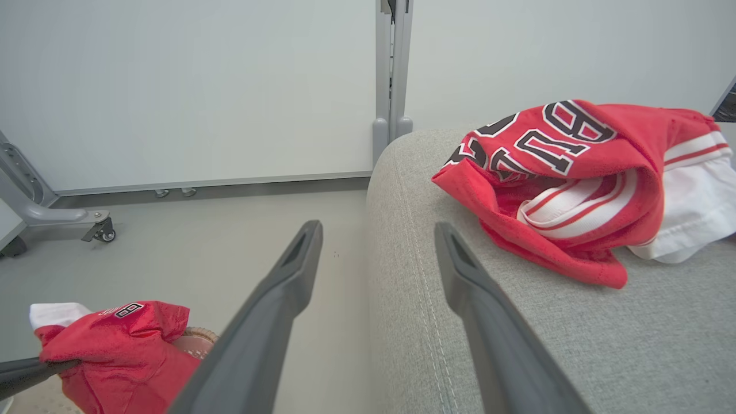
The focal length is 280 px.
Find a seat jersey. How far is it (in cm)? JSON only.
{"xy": [575, 172], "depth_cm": 19.0}
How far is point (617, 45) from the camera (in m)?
0.653
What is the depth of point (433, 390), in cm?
18.5
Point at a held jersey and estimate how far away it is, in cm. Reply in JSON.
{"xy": [114, 339], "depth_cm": 28.5}
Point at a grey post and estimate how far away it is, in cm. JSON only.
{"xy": [383, 84], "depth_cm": 68.0}
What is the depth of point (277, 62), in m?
0.627
